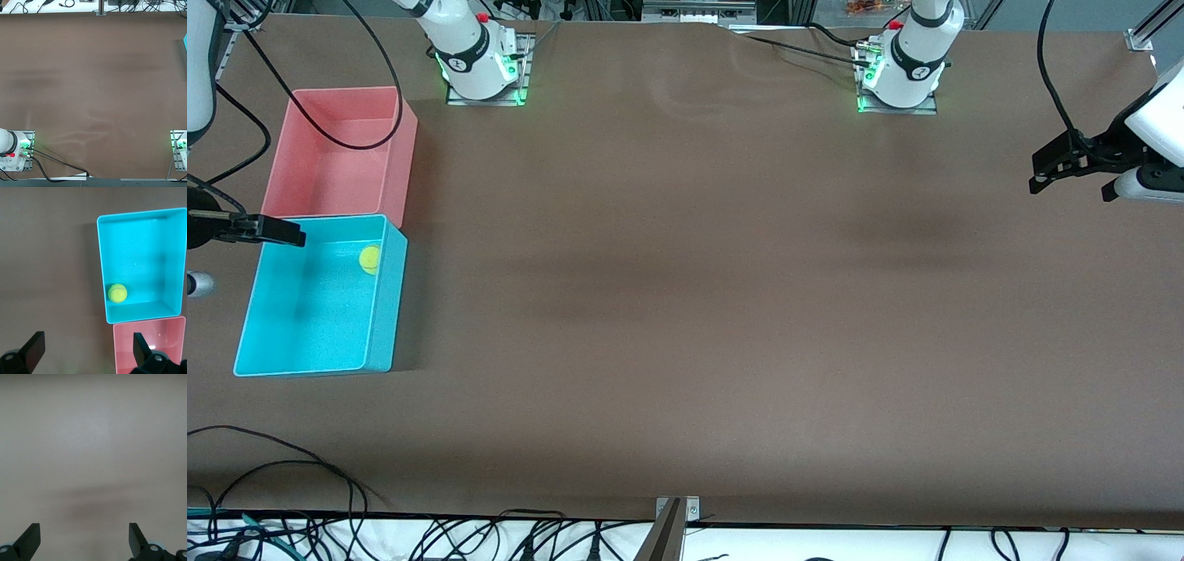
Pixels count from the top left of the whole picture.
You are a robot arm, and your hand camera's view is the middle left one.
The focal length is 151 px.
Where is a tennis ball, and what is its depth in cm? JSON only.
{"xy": [117, 293], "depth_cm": 49.1}
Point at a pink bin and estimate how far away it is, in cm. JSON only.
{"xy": [177, 343], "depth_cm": 54.3}
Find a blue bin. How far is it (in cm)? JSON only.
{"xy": [173, 261], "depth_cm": 47.0}
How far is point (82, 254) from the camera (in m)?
0.498
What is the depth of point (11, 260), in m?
0.491
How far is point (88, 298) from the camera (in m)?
0.552
